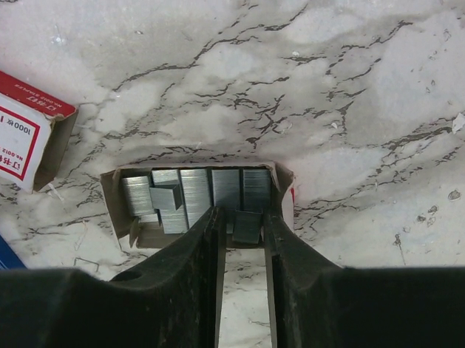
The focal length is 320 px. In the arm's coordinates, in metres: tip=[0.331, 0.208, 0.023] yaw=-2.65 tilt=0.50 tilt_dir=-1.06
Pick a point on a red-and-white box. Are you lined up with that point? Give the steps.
Red-and-white box: pixel (6, 123)
Going straight down, the gripper lands at: (244, 213)
Gap right in the picture ~ -0.092 m
Gap up in the picture ~ 0.046 m
Picture right, in the arm's axes = (cos(yaw), sin(yaw)) = (cos(-2.65), sin(-2.65)) = (-0.882, -0.472)
Picture up, in the arm's axes = (-sin(yaw), cos(yaw)) = (0.472, -0.882)
Move = gap right * picture right + gap up * picture up = -0.092 * (-0.882, -0.472) + 0.046 * (0.472, -0.882) = (0.103, 0.003) m
Target = tip + move = (0.331, 0.208) + (0.103, 0.003) = (0.434, 0.211) m
Distance to move = sqrt(0.103**2 + 0.003**2) = 0.103 m
Lined up (within 0.02 m)? 0.103 >= 0.02, so no
